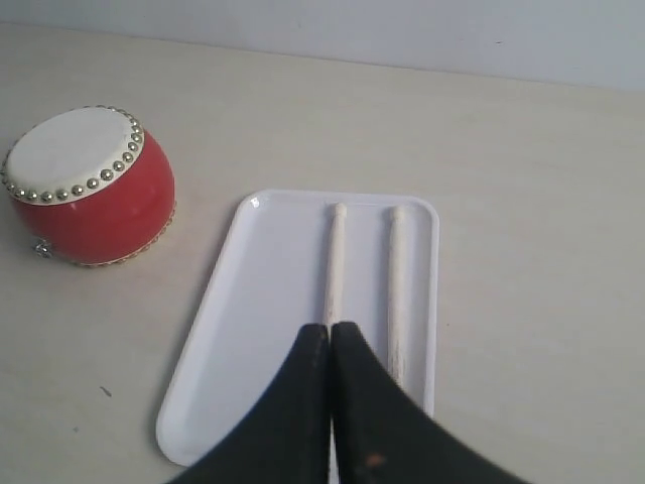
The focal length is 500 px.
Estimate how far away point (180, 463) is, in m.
0.343
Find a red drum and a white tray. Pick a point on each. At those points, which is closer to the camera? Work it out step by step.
Red drum: pixel (88, 178), depth ~ 38.5 cm
White tray: pixel (265, 289), depth ~ 42.7 cm
Comparison: 38.5 < 42.7
Closer: red drum
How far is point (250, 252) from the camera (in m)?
0.457
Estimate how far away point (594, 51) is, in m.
0.536
